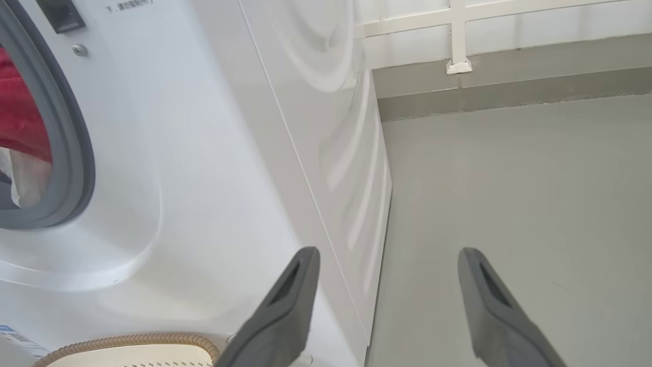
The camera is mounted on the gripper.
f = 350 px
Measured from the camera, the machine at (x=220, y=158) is 0.248 m away.
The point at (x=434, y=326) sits 0.461 m from the camera.
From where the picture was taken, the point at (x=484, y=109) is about 0.886 m away.
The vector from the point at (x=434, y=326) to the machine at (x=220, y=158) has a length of 0.376 m.
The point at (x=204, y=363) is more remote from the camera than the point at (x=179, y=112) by 0.178 m.
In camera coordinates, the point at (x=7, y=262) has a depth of 0.437 m.
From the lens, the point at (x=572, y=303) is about 0.422 m away.
